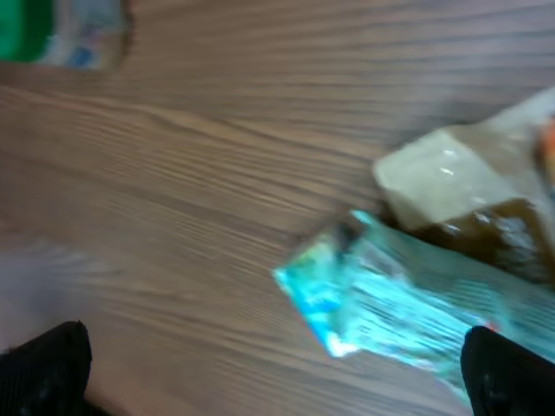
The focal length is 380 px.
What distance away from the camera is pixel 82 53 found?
274 mm

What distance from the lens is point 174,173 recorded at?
30.8 centimetres

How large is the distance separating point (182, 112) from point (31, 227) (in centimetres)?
27.1

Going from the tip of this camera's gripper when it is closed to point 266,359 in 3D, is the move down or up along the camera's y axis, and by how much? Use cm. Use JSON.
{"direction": "down", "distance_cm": 9.1}

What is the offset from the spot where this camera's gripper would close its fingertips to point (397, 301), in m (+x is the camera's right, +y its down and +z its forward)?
(0.060, 0.013, 0.096)

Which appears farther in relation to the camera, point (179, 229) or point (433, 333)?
point (179, 229)

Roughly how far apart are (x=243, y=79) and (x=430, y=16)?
0.400 feet

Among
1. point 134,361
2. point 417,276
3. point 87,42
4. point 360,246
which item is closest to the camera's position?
point 417,276

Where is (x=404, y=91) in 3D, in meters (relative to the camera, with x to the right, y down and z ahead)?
(0.072, -0.066, 0.210)

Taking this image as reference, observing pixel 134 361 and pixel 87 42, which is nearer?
pixel 87 42

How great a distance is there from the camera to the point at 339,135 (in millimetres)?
234

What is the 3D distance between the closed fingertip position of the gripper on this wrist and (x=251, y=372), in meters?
0.25

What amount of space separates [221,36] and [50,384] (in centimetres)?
23.7

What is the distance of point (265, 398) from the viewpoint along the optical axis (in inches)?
12.62

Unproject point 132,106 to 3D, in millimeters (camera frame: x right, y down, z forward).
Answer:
(-120, -84, 312)

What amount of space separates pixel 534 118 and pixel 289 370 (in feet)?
0.79

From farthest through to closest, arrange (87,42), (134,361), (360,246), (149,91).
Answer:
(134,361) > (149,91) > (87,42) > (360,246)

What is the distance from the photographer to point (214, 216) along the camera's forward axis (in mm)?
299

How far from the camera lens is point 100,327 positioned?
1.366 ft

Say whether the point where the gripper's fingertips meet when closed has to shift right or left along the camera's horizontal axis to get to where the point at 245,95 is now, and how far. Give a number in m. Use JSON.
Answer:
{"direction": "left", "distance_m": 0.023}

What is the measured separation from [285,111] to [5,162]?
360 mm

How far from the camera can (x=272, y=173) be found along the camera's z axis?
26.4 centimetres

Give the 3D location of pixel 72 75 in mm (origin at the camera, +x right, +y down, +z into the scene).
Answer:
(-185, -119, 337)

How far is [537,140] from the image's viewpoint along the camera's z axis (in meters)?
0.18

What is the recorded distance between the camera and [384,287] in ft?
0.64

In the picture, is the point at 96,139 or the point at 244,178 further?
the point at 96,139
